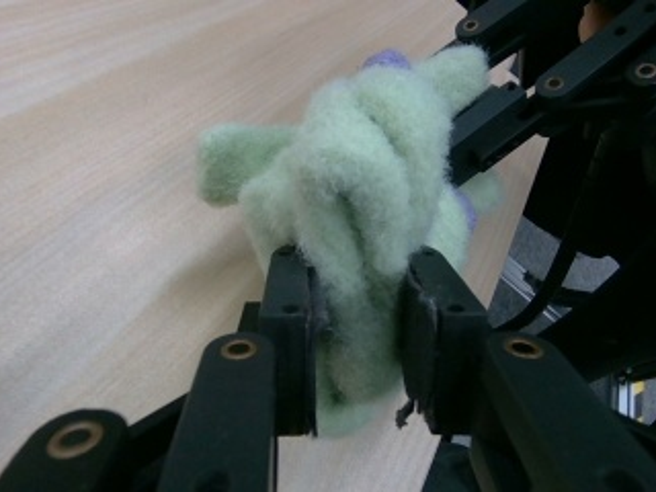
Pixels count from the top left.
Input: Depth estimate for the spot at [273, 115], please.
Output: 8.2 inches
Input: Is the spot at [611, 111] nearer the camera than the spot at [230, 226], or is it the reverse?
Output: The spot at [611, 111]
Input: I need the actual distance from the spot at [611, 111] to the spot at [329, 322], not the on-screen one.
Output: 4.1 inches
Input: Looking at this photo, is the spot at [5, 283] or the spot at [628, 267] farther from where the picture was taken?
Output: The spot at [628, 267]
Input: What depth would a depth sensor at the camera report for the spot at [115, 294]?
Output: 5.4 inches
